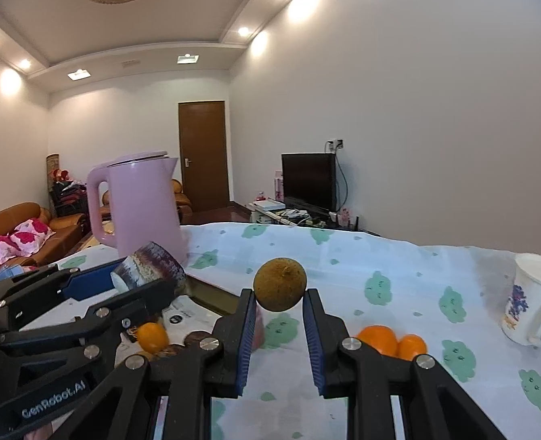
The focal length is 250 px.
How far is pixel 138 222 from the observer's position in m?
0.387

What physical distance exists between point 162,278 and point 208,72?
491.6 centimetres

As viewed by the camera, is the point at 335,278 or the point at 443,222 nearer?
the point at 335,278

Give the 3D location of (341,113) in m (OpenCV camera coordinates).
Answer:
(0.542, -0.823, 1.737)

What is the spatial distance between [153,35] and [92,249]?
355.7cm

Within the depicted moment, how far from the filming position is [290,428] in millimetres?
147

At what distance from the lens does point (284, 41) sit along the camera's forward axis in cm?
225.8

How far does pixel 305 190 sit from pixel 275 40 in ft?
6.453

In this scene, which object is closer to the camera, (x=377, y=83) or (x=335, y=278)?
(x=335, y=278)

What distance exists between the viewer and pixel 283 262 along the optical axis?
11.9 centimetres

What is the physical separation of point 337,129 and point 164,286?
1934mm

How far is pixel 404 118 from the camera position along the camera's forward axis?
124.1 cm

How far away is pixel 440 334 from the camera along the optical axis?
0.227 m

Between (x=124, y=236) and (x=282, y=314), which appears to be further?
(x=124, y=236)

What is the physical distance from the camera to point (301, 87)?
2152 millimetres

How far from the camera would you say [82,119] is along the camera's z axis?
3.157 m

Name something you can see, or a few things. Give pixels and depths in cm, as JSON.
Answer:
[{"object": "table", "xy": [416, 277], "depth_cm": 32.4}, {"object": "brown round fruit", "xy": [279, 284], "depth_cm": 11.1}]

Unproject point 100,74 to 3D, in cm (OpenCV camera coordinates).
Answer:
(-292.6, -253.9, 295.9)
